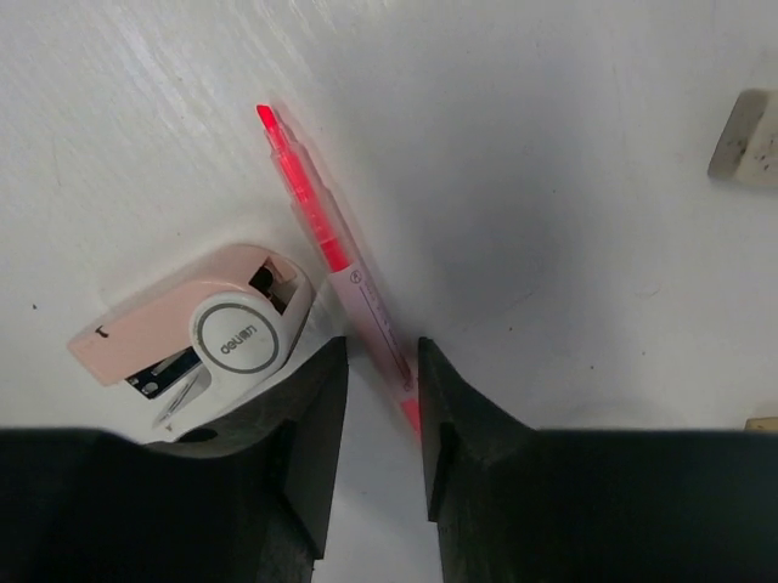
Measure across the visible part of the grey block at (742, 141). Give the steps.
Real size ≈ 2.2 cm
Endpoints: (742, 91), (742, 185)
Size in pixels = 185 - 91 = 94 px
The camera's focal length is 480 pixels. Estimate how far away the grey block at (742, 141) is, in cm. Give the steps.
Depth = focal length × real size / size in pixels = 480 × 2.2 / 94 = 11.2 cm
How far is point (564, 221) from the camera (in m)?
0.128
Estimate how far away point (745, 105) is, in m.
0.110
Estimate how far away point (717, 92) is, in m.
0.112
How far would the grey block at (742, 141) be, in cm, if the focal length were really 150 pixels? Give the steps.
Depth = focal length × real size / size in pixels = 150 × 2.2 / 94 = 3.5 cm
